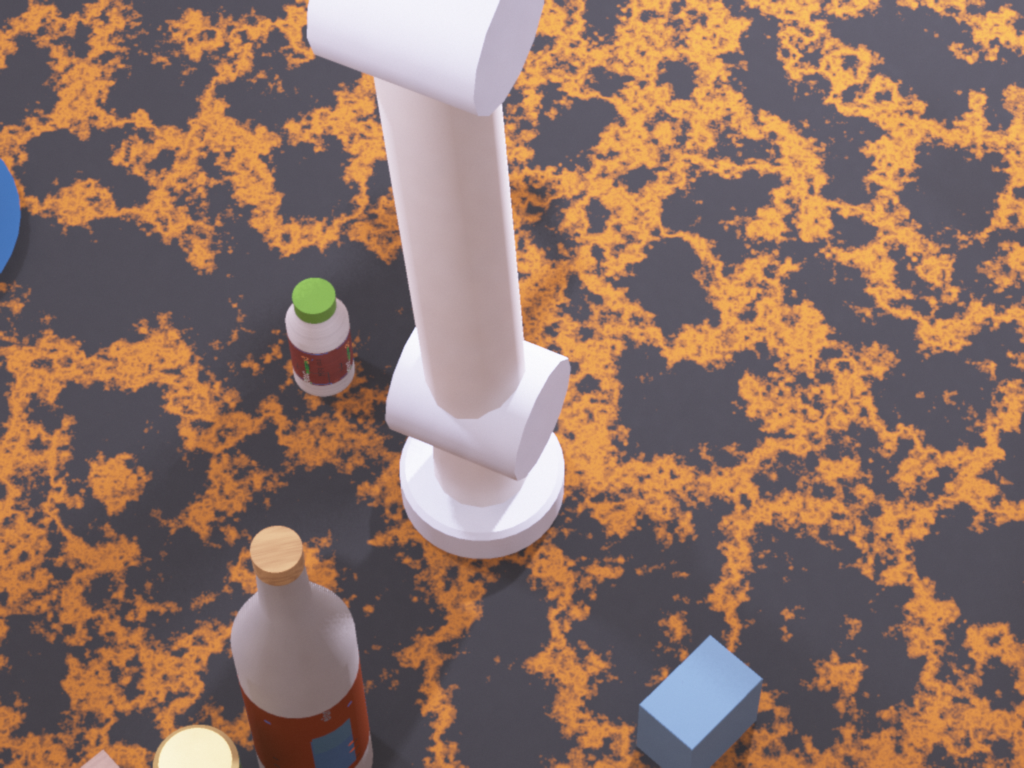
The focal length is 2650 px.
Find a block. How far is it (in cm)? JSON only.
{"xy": [699, 709], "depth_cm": 171.1}
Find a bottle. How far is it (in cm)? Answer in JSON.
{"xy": [299, 664], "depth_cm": 157.8}
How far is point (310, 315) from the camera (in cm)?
183.5
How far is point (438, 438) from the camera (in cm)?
174.0
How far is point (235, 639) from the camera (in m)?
1.600
